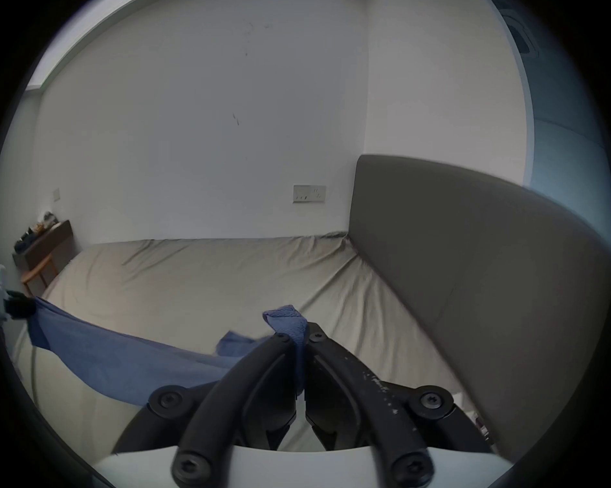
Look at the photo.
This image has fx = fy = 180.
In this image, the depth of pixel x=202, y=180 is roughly 82.1 centimetres.
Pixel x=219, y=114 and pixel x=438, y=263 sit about 106.6 centimetres from each other.
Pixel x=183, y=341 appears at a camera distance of 39.8 centimetres.
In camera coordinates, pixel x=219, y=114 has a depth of 68.8 centimetres.
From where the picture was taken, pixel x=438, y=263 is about 39.4 centimetres away.
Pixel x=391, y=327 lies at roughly 50.8 centimetres from the camera.
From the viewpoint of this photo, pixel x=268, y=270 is 75.2 centimetres away.
